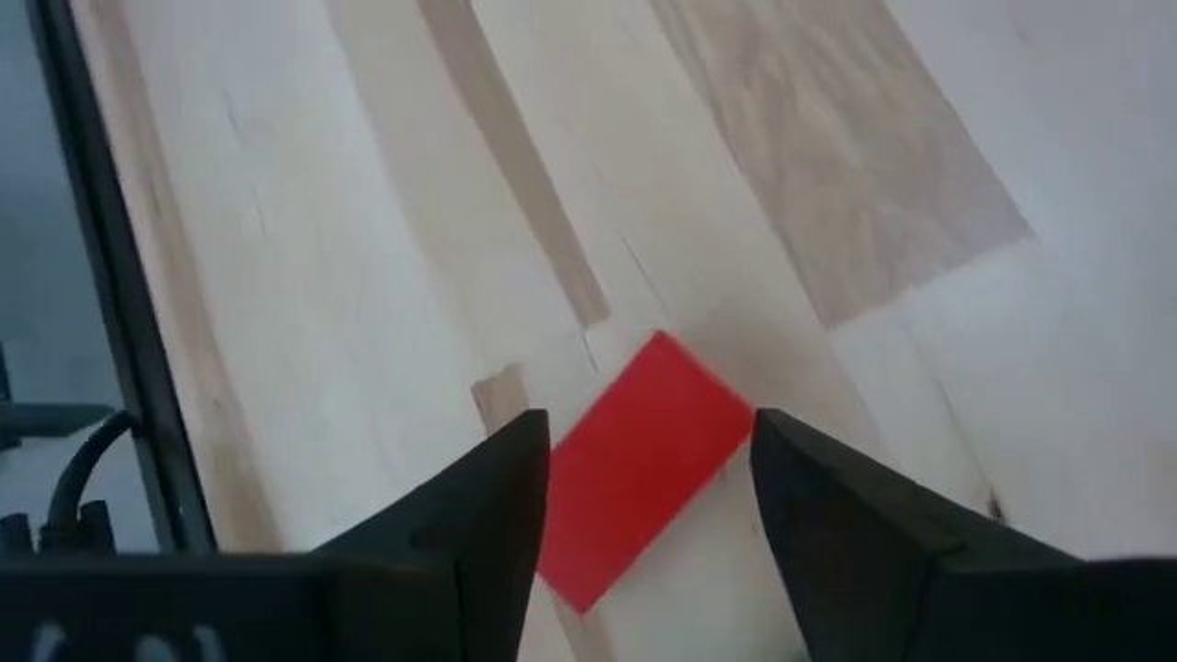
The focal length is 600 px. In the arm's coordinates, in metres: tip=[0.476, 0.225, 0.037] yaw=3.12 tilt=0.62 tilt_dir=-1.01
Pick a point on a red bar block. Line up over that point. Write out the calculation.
Red bar block: pixel (635, 482)
Spot straight below the gripper: (666, 434)
Offset right in the image ≈ -0.006 m
Offset up in the image ≈ -0.009 m
Image right, in the arm's axes = (cos(yaw), sin(yaw)) = (cos(3.12), sin(3.12)) = (-1.000, 0.022)
Image up, in the arm's axes = (-sin(yaw), cos(yaw)) = (-0.022, -1.000)
Move = offset right × image right + offset up × image up = -0.006 × (-1.000, 0.022) + (-0.009) × (-0.022, -1.000) = (0.006, 0.009) m
Target = tip + move = (0.476, 0.225) + (0.006, 0.009) = (0.482, 0.234) m
Distance to move = √(0.006² + 0.009²) = 0.011 m
Lined up to begin with (within 0.02 m)? 0.011 < 0.02, so yes
